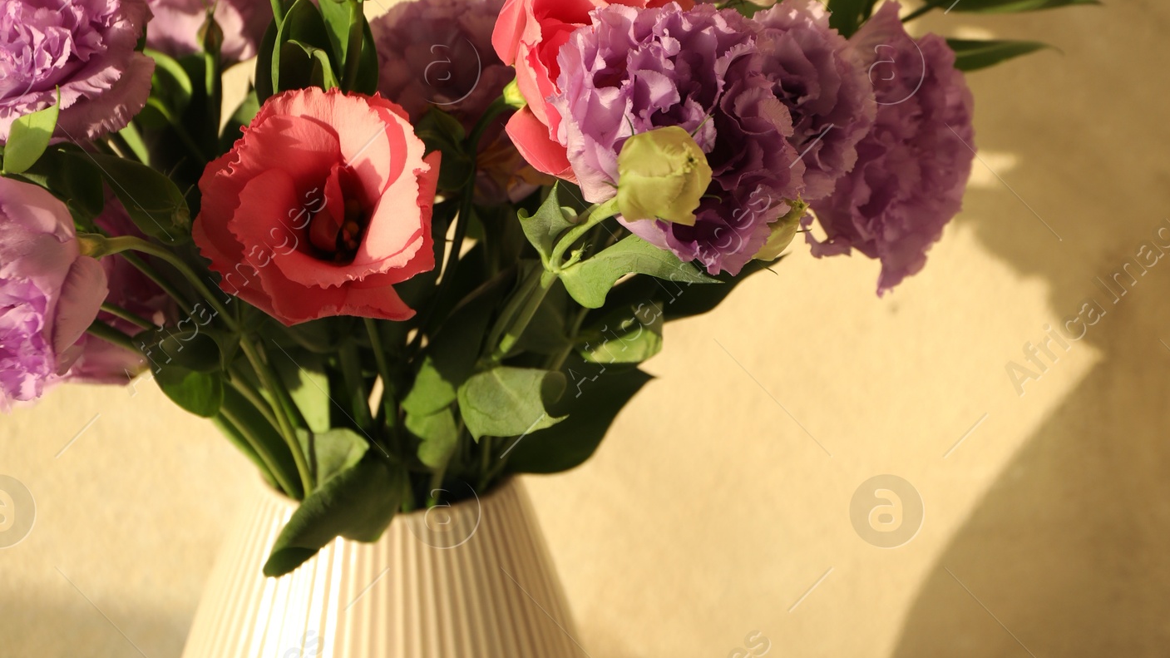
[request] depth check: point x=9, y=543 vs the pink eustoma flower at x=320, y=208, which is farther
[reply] Point x=9, y=543.
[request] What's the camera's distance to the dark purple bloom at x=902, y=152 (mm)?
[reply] 606mm.
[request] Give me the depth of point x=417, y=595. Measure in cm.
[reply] 64.6cm.
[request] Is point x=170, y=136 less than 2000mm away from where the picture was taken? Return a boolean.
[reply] True
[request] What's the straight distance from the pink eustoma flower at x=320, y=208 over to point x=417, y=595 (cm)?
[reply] 15.6cm.
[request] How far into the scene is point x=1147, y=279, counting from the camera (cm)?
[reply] 88.1cm.
